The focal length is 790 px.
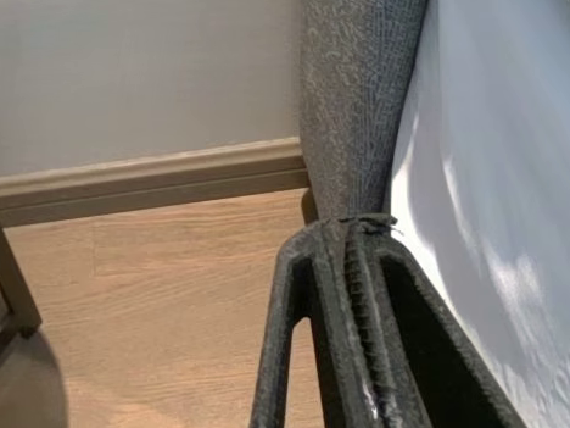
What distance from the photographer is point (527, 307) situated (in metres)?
0.431

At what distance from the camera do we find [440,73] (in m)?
0.470

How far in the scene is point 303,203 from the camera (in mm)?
1066

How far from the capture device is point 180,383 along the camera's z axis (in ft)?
2.854

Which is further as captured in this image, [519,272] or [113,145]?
[113,145]

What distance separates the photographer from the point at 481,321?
0.489 m

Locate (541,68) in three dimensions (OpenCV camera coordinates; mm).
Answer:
(114, -65, 373)

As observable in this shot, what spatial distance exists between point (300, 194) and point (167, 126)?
224 millimetres

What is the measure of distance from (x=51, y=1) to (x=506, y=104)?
0.532 metres

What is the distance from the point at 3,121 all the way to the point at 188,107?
0.220 meters

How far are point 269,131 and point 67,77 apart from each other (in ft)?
0.830

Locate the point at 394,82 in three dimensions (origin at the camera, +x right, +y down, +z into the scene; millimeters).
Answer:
(68, -83, 516)

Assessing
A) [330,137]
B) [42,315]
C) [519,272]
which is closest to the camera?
[519,272]

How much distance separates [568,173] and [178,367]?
0.603 meters

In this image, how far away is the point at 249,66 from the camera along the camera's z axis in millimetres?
879

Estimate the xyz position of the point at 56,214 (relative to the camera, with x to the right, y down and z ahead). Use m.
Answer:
(-0.306, 0.000, 1.026)

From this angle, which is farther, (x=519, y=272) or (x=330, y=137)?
(x=330, y=137)

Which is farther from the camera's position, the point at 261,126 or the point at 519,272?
the point at 261,126

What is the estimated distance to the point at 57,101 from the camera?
2.918ft

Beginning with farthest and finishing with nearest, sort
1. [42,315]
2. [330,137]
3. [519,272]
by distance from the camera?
1. [42,315]
2. [330,137]
3. [519,272]

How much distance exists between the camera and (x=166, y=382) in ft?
2.861

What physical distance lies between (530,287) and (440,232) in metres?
0.104

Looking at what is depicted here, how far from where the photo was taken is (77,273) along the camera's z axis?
0.979 m
